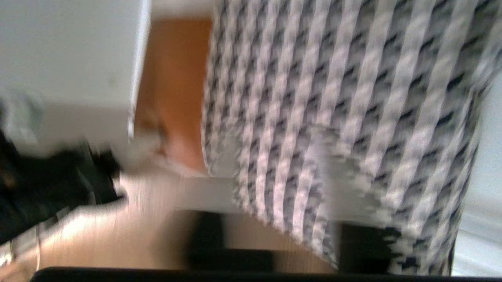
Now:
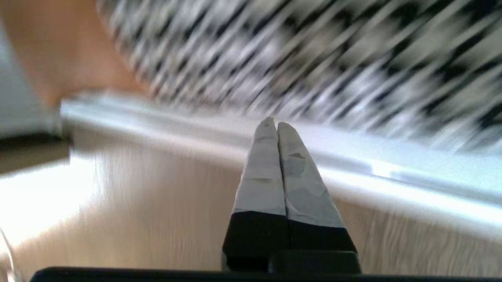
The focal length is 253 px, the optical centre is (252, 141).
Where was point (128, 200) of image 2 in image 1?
[155, 223]
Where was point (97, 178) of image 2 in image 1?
[132, 201]
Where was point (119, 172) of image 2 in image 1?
[152, 198]
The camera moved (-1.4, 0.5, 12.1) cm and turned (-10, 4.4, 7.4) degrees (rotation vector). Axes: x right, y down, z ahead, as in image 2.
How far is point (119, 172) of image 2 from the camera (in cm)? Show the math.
Match in image 1: (152, 198)
Lens distortion: small
With the camera's turn undone = (152, 198) rotated by (10, -4.4, -7.4) degrees = (138, 168)
Parallax in x = 138 - 119 = 19 px
Pixels from centre = 138 - 252 = -114 px
Depth = (focal length * move right - pixels from centre * move ahead) / parallax = (253 * (-1.4) - (-114) * 12.1) / 19 = (-354.2 - (-1379.4)) / 19 = 1025.2 / 19 = 54.0 cm
